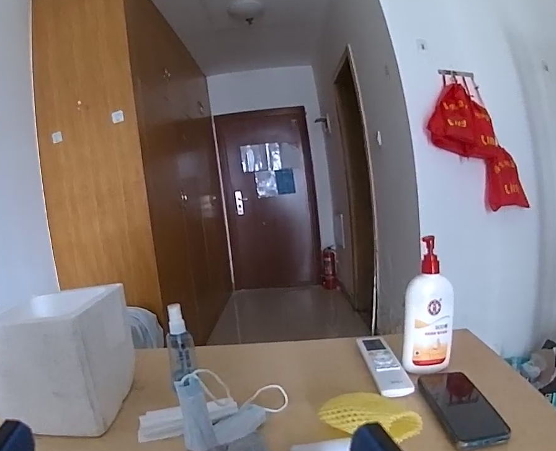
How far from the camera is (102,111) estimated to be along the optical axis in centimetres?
173.8

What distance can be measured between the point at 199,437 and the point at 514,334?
195.4 cm

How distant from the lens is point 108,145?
1.750 metres

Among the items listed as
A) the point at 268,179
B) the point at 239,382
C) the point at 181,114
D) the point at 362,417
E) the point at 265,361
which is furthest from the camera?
the point at 268,179

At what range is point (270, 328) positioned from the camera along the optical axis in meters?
2.951

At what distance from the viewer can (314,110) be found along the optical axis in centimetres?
422.1

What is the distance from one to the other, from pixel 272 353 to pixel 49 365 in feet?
1.235

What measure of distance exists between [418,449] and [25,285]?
176.4cm

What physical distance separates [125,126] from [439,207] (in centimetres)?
152.8

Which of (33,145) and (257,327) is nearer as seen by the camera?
(33,145)

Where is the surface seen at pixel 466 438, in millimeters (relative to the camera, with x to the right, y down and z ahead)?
(216, 204, 324)

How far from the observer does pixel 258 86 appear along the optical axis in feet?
13.805

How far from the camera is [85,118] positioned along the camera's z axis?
5.696 feet

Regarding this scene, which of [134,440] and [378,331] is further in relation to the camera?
[378,331]

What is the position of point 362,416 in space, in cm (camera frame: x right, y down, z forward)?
(9.2, 18.3, 34.2)

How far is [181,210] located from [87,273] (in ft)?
2.580

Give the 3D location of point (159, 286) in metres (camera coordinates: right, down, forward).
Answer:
(-0.587, 0.297, 1.805)

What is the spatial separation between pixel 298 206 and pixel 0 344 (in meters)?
3.983

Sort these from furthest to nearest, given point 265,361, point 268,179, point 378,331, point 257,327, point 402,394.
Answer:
point 268,179 > point 257,327 > point 378,331 > point 265,361 > point 402,394

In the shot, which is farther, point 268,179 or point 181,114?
point 268,179

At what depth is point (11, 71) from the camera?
1515mm

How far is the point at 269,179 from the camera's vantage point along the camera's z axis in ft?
13.988

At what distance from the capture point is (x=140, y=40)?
192.0 centimetres
